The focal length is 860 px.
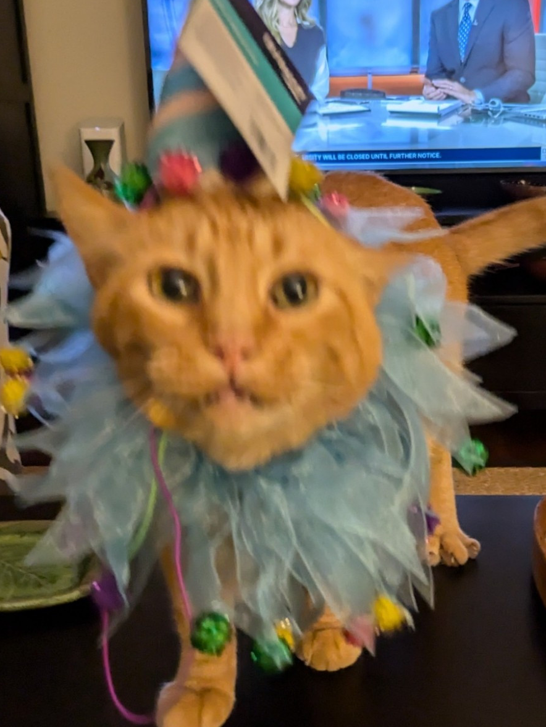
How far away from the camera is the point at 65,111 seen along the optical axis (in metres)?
2.45

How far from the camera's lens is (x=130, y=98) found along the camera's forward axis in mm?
2423

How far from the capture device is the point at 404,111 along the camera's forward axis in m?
2.18

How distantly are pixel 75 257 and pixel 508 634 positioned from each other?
0.40 m

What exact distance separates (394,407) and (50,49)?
2219 mm

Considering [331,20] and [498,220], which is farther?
[331,20]

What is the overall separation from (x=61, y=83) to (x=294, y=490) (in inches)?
87.4

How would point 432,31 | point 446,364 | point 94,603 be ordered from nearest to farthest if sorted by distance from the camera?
point 446,364
point 94,603
point 432,31

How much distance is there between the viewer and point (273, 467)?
458 millimetres

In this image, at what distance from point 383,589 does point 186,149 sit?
0.27 m

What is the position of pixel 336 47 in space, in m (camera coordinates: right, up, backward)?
(0.16, 0.78, -2.15)

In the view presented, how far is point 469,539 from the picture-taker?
0.72 m

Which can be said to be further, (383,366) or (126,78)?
(126,78)

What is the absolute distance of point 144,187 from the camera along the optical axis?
46cm

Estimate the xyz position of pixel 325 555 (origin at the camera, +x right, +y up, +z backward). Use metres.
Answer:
(0.03, -0.11, -0.47)

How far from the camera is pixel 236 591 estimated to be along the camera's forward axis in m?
0.50

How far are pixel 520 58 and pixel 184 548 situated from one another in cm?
195

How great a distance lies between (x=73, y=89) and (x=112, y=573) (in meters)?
2.15

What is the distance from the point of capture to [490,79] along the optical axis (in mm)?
2128

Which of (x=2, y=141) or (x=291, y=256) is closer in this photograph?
(x=291, y=256)

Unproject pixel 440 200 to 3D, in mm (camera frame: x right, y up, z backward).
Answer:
(454, 439, -2317)

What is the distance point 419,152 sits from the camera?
219cm

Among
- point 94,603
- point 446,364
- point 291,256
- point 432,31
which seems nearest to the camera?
point 291,256
